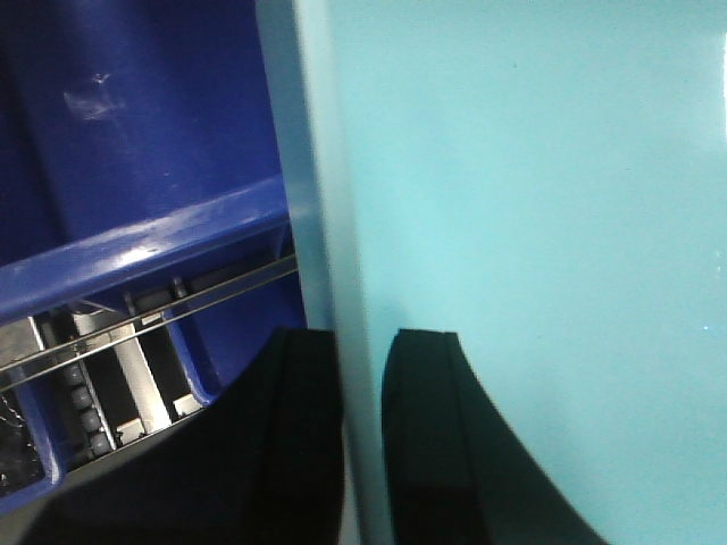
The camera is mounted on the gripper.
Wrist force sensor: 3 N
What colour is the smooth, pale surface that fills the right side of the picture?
Light turquoise

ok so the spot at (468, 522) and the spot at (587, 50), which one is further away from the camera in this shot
The spot at (587, 50).

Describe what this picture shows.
A close-up of a gripper's dark fingers around the edge of a pale turquoise object, with a shiny dark blue object and a metal rack behind it.

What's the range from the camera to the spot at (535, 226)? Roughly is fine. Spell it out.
Seven inches.

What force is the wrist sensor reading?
3 N

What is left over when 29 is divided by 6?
The remainder is 5.

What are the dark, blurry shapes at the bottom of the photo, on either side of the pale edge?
The gripper's fingers

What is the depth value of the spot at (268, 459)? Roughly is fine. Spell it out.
Three inches.

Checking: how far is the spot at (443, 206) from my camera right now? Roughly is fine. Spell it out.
Seven inches.

